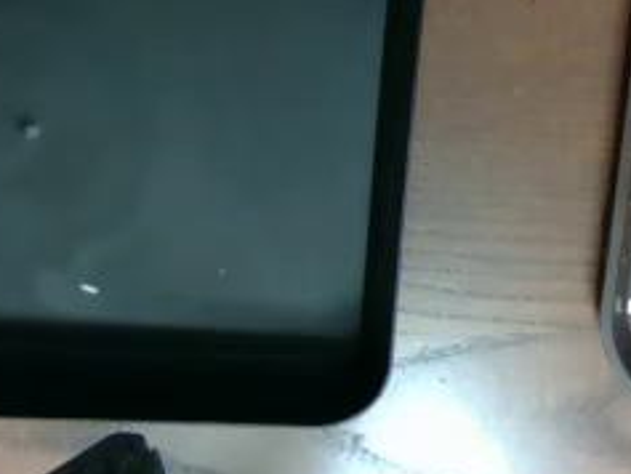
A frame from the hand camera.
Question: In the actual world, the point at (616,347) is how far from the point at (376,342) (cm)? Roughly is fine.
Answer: 10

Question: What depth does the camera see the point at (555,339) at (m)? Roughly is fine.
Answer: 0.34

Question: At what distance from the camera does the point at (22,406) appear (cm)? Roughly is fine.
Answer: 32

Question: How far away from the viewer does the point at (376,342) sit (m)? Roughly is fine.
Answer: 0.33

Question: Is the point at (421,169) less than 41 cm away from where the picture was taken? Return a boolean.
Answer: true

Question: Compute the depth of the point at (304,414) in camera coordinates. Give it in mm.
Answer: 320

